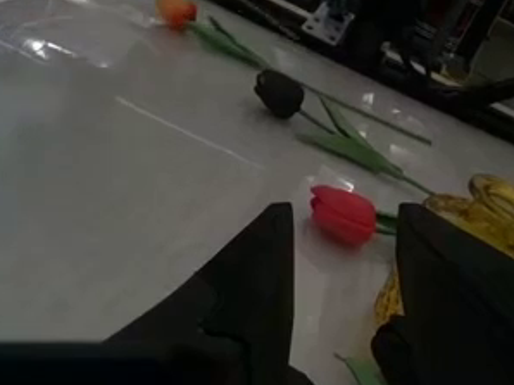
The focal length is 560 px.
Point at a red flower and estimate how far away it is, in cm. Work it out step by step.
Pixel: (345, 216)
Opposite edges: (312, 208), (375, 226)
Size in pixels = √((375 - 312)² + (226 - 208)²) = 66 px
True size ≈ 4.4 cm
Depth = focal length · true size / size in pixels = 560 · 4.4 / 66 = 37.3 cm
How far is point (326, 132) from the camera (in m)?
0.520
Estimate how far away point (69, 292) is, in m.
0.259
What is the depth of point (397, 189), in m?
0.481
